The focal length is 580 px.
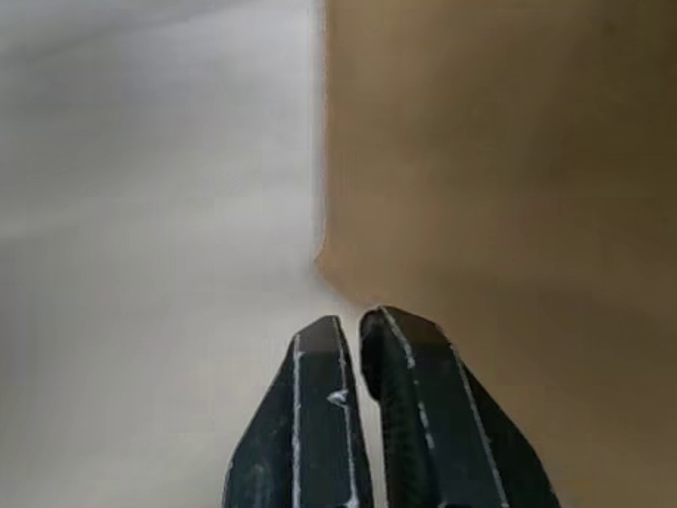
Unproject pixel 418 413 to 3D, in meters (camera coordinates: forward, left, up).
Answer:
(0.068, -0.009, -0.019)

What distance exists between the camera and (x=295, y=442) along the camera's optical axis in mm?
65

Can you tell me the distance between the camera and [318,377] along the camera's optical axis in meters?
0.075

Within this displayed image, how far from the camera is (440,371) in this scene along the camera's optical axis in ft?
0.244

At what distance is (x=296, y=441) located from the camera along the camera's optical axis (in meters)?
0.065

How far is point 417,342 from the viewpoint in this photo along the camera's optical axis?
0.264ft

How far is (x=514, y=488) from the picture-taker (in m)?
0.063

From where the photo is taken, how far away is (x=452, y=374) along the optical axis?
74 mm

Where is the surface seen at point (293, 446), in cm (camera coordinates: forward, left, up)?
(6.4, 0.5, -2.2)

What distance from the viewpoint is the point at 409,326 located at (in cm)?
8.6

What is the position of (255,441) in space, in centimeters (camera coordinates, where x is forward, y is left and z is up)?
(6.8, 1.0, -2.2)

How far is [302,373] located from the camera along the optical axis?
7.6cm
